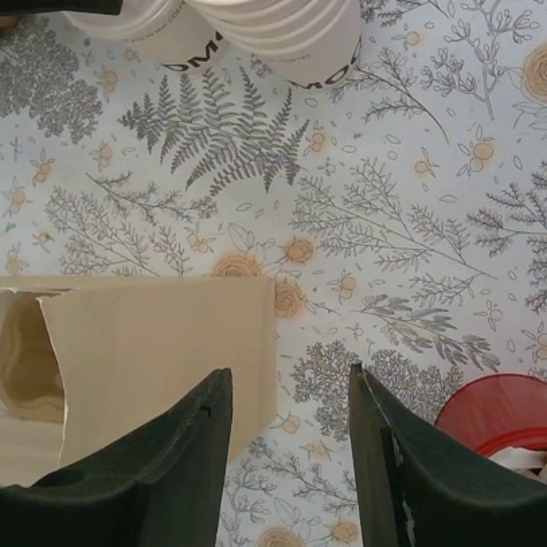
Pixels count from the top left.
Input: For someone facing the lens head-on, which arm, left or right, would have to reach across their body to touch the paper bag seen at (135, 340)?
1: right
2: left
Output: 2
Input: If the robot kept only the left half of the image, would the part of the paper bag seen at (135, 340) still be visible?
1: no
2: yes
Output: 2
